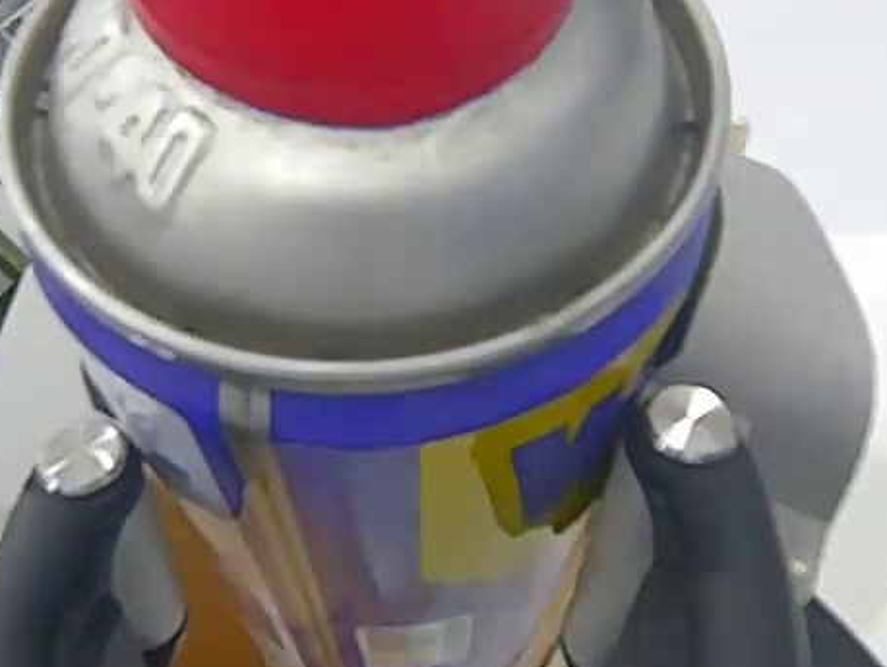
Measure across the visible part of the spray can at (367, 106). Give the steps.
Actual size ~ 6.2 cm
Endpoints: (9, 59), (721, 154)
Size in pixels = sqrt((721 - 9)**2 + (154 - 59)**2) = 718 px
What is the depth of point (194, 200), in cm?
7.1
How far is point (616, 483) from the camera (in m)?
0.090
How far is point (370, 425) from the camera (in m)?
0.075
